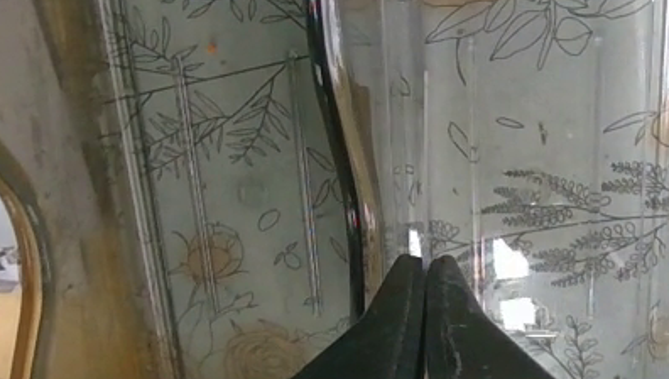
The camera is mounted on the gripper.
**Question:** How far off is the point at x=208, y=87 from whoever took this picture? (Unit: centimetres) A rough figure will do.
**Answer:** About 21 centimetres.

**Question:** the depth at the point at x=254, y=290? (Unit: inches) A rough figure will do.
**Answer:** 9 inches, roughly.

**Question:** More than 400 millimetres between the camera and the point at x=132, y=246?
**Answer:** no

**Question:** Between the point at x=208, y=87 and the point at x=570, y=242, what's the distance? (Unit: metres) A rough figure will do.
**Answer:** Somewhere around 0.11 metres.

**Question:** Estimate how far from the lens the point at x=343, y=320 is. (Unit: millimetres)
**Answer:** Maybe 220 millimetres.

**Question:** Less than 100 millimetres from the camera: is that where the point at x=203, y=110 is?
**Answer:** no

